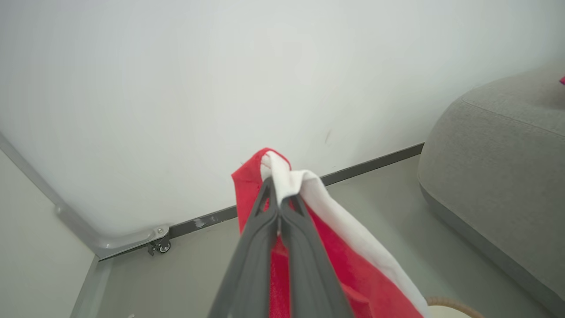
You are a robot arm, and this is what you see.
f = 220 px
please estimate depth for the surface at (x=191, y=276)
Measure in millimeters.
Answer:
580 mm
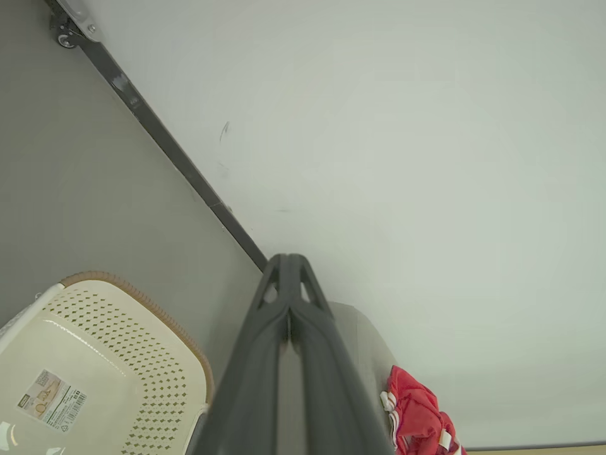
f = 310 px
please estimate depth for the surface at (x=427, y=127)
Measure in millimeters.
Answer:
447 mm
